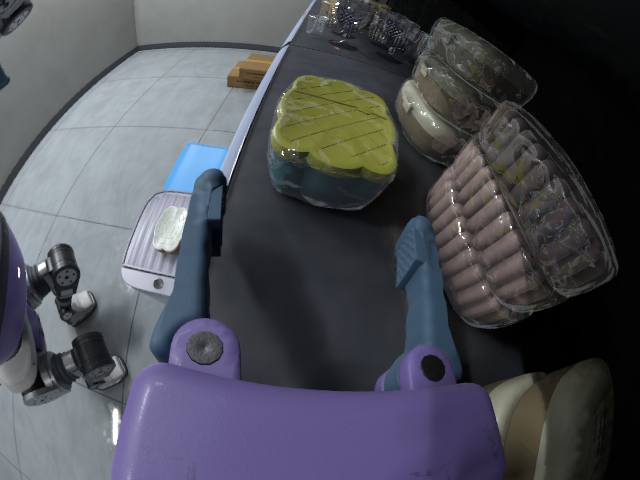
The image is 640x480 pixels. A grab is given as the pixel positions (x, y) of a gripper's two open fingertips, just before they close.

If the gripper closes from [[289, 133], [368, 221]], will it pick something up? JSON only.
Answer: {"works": false, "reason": "finger_hits_object"}

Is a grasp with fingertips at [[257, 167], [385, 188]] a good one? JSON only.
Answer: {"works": true}

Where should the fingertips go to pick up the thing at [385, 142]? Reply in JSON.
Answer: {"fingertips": [[262, 149], [384, 186]]}

